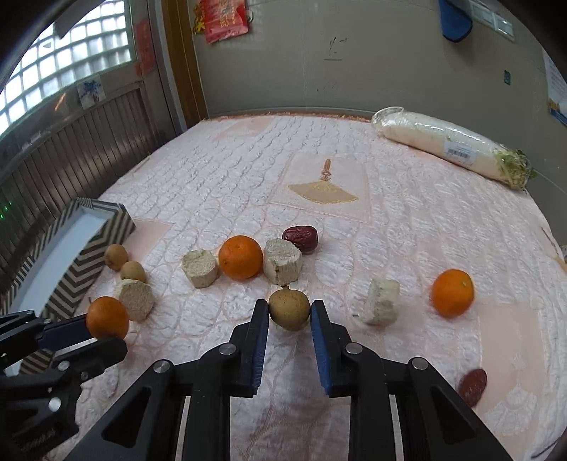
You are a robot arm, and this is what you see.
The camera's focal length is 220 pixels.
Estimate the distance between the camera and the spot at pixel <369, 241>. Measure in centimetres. 17.7 centimetres
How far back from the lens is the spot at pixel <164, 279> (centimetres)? 16.8 centimetres
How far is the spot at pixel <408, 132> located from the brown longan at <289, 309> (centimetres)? 34.7 centimetres
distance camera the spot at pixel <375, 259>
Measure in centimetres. 16.3 centimetres
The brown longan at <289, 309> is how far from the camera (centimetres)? 11.5 centimetres
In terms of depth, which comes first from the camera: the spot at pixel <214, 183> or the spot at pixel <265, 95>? the spot at pixel <214, 183>
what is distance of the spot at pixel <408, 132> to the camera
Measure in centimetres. 28.1 centimetres
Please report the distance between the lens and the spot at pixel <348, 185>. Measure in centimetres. 23.6 centimetres
